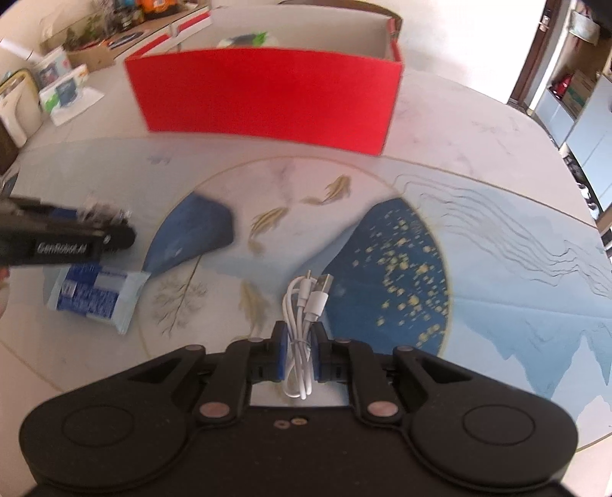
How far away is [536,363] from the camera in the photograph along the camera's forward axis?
0.515ft

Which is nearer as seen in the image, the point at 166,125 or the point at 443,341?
the point at 443,341

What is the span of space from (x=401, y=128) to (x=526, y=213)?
6.61 inches

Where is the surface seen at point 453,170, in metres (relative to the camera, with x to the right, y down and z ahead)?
(0.155, -0.095, 0.263)

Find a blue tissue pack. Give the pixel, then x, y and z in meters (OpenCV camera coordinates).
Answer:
(96, 298), at (-0.151, 0.028, 0.162)

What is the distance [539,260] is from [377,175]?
0.580 ft

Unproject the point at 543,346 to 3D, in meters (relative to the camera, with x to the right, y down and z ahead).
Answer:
(0.190, 0.070, 0.162)

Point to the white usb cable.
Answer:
(302, 310)

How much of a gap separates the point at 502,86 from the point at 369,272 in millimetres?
1252

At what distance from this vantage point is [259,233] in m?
0.208

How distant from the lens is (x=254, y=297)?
7.26 inches

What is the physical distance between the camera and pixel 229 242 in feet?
0.668

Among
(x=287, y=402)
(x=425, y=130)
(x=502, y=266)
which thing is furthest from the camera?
(x=425, y=130)

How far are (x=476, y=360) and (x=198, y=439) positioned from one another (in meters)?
0.195

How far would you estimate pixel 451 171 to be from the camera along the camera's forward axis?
0.261 metres

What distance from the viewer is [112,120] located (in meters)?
0.286

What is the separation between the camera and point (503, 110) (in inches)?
13.41

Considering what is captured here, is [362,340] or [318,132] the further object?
[318,132]

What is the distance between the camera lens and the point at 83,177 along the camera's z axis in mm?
234
